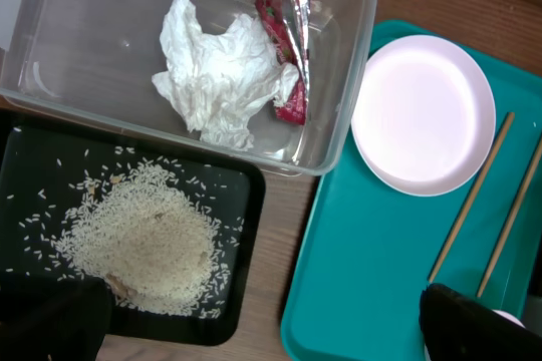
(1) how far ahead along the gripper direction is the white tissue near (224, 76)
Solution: 27.0 centimeters
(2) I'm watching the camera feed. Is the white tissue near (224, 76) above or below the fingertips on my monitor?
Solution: Above
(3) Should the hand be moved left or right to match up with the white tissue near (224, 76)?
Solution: Left
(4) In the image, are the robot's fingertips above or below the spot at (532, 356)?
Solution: Above
